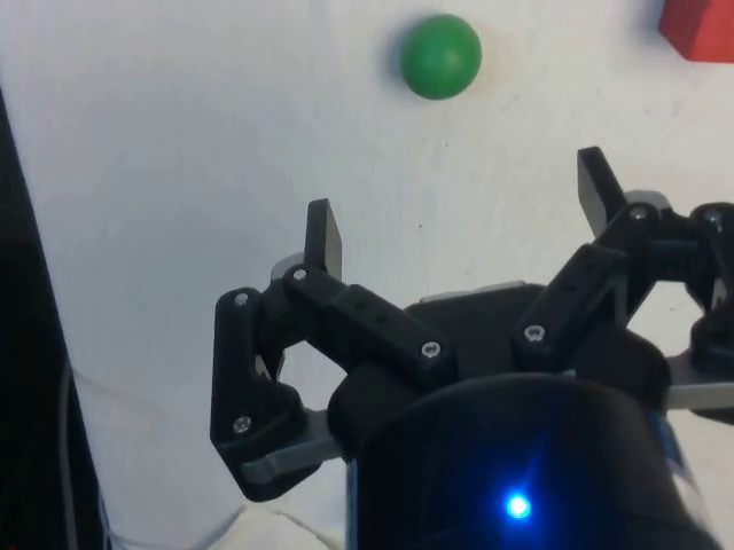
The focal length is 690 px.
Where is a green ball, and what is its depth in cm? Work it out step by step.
Position in the image: (442, 50)
Edge pixels: (401, 57), (481, 57)
Size in pixels = 481 − 401 = 80 px
Actual size ≈ 4.2 cm
Distance from the camera = focal length × actual size ÷ size in pixels = 690 × 4.2 ÷ 80 = 36.2 cm
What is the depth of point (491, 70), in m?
0.407
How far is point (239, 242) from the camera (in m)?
0.485
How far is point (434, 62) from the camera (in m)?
0.363
